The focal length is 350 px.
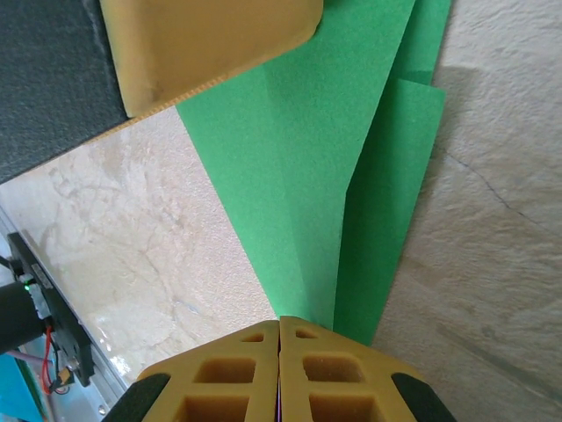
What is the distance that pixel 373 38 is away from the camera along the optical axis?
2.49 inches

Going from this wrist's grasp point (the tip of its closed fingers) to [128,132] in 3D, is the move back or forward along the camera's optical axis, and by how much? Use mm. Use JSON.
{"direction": "forward", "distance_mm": 54}

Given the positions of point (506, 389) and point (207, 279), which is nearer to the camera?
point (506, 389)

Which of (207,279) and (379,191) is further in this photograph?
(207,279)

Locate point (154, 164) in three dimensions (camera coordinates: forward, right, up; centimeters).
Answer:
(14.0, -5.1, 1.8)

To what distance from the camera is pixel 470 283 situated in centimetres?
6.8

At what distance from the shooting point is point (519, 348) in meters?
0.065

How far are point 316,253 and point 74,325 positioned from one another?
31.4 centimetres

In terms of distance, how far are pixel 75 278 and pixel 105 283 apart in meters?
0.072

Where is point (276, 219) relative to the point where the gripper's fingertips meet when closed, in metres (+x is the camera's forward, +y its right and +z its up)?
(0.003, -0.001, 0.031)

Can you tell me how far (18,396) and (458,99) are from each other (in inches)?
33.78

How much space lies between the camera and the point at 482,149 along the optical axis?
60 millimetres

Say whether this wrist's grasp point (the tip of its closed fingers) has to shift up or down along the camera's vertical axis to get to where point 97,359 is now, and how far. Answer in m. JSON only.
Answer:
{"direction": "down", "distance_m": 0.100}

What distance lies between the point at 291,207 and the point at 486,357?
0.054m

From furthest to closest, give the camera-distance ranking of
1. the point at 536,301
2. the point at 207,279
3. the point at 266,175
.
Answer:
the point at 207,279, the point at 266,175, the point at 536,301

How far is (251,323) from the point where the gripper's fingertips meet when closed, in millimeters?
32

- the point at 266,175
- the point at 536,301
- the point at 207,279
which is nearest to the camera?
the point at 536,301

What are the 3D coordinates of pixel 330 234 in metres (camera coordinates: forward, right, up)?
(0.084, 0.013, -0.006)

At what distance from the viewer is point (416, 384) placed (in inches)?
2.37

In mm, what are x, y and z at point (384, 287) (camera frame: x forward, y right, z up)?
(79, 24, -18)

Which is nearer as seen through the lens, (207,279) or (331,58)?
(331,58)

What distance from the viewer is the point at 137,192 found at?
158mm

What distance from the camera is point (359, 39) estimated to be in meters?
0.065

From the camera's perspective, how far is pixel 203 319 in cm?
14.8

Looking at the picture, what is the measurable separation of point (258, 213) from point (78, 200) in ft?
0.554

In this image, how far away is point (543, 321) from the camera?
0.061 meters
